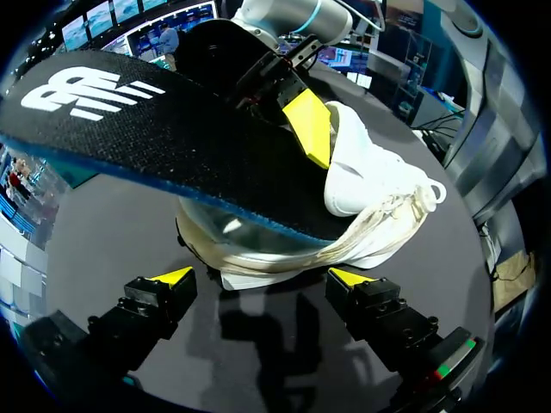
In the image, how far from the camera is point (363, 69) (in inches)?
72.21

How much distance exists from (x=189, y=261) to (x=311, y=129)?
18.5 cm

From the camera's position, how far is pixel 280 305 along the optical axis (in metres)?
0.164

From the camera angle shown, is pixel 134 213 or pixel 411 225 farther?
pixel 134 213

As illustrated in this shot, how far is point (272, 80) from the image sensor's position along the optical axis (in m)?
0.116

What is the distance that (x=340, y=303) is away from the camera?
0.299 ft

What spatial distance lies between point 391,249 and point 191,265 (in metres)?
0.219

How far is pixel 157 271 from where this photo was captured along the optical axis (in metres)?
0.183

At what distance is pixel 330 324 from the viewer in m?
0.149

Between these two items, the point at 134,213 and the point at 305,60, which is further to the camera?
the point at 134,213

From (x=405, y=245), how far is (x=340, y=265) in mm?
100

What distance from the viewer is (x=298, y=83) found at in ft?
0.330

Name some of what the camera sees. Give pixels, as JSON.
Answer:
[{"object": "shoe", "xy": [370, 190]}, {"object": "insole", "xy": [173, 138]}]

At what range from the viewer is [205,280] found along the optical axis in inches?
7.05

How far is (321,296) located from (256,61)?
9.09 inches

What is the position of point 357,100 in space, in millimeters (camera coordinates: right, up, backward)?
(226, 273, -372)

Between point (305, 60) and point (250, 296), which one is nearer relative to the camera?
point (305, 60)

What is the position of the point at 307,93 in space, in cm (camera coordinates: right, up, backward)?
(2.3, 6.9, -9.5)
